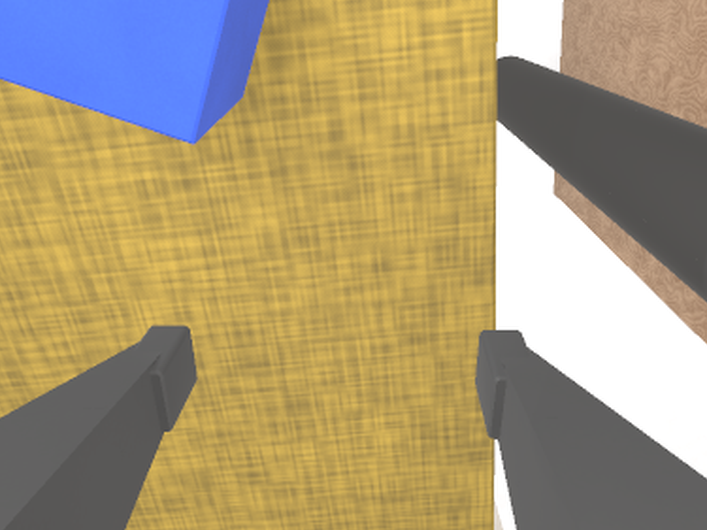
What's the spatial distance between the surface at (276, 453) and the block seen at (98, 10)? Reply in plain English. Estimated: 22.3 centimetres.
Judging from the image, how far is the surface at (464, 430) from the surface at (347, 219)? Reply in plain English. My estimate is 12.8 centimetres.
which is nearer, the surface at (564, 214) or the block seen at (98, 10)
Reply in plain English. The block seen at (98, 10), it seems.
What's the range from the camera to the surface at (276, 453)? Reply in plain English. Roughly 28.6 centimetres from the viewpoint.
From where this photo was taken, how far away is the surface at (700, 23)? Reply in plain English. Somewhere near 46.4 centimetres.
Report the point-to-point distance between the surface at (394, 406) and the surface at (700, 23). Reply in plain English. Approximately 43.7 centimetres.
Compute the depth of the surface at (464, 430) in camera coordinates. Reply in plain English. Around 28.0 centimetres.
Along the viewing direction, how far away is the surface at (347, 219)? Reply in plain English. The surface at (347, 219) sits about 22.9 centimetres away.
